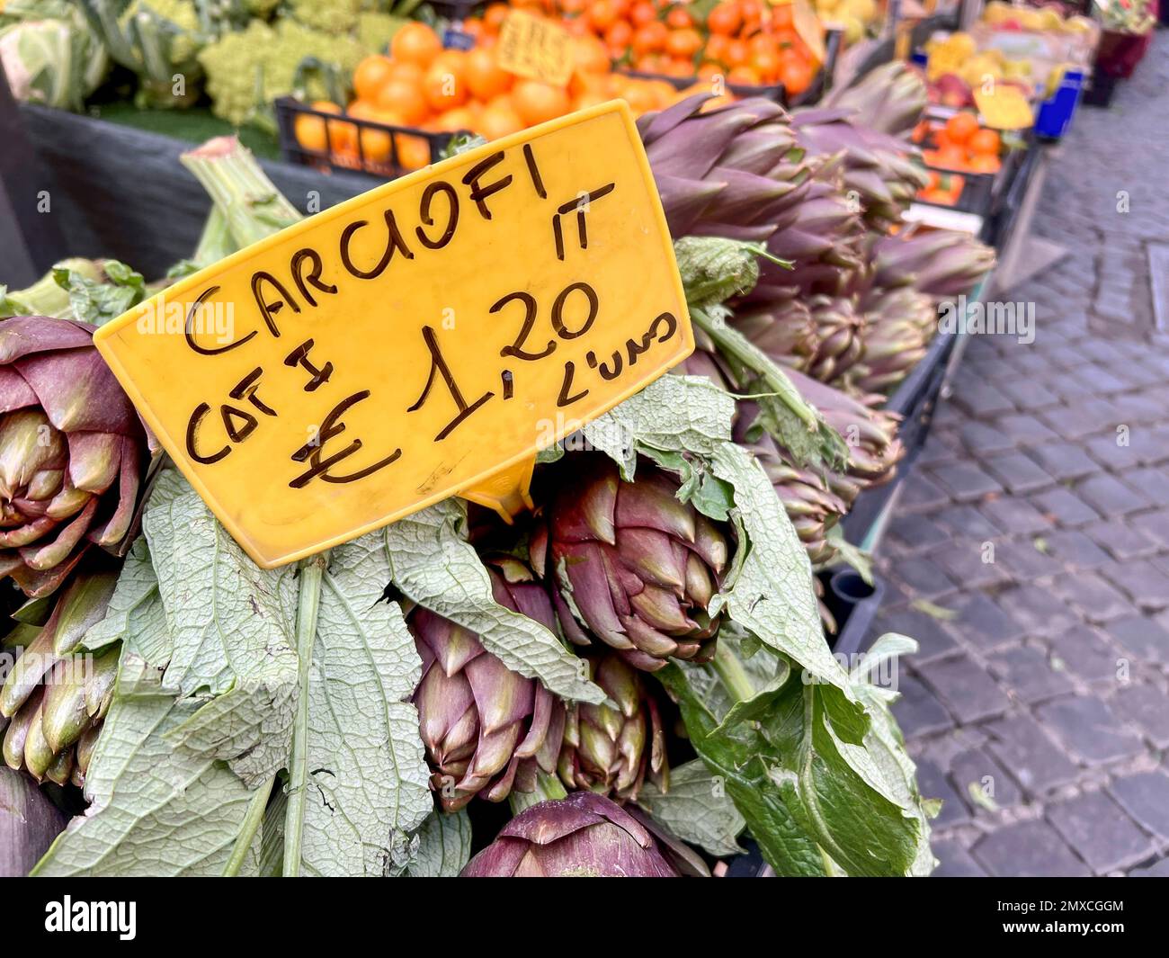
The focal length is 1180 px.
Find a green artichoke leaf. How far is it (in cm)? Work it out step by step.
Location: (361, 723)
Edges: (361, 872), (363, 536)
Size in the image = √((363 - 361)² + (872 - 536)²) = 336 px
Actual size ≈ 12.5 cm
Distance from the camera = focal length × actual size / size in the image = 1180 × 12.5 / 336 = 43.9 cm
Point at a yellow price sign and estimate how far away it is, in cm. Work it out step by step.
Location: (413, 335)
Edges: (170, 448), (665, 224)
Size in the image = √((665 - 170)² + (448 - 224)²) = 543 px
Actual size ≈ 19.3 cm
Distance from the camera = focal length × actual size / size in the image = 1180 × 19.3 / 543 = 41.9 cm
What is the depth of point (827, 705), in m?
0.439
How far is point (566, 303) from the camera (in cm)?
43.6
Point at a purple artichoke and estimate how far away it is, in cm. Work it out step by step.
Location: (484, 701)
Edges: (484, 797), (491, 560)
Size in the image = √((491 - 484)² + (797 - 560)²) = 237 px
Actual size ≈ 9.0 cm
Distance from the camera = focal length × actual size / size in the image = 1180 × 9.0 / 237 = 44.8 cm
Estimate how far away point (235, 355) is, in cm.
40.4
